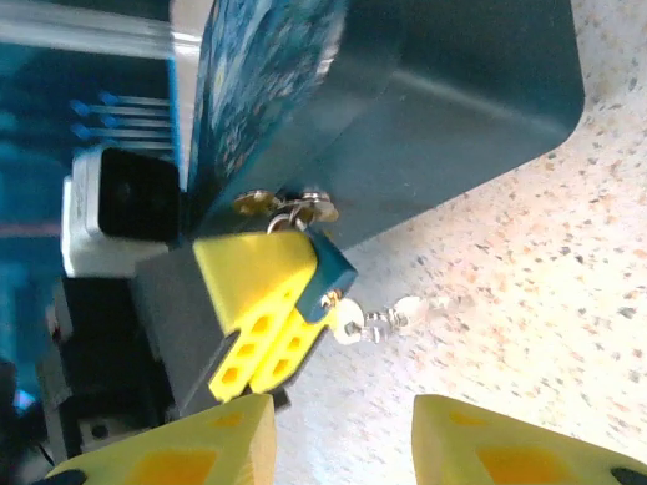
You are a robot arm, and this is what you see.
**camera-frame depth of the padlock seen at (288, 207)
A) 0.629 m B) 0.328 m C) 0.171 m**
C)

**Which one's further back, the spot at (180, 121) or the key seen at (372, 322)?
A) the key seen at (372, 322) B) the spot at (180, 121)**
B)

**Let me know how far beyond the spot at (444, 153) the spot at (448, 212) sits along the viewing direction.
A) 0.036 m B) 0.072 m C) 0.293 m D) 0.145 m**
B)

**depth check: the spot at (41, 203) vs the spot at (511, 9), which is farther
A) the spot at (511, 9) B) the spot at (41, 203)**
B)

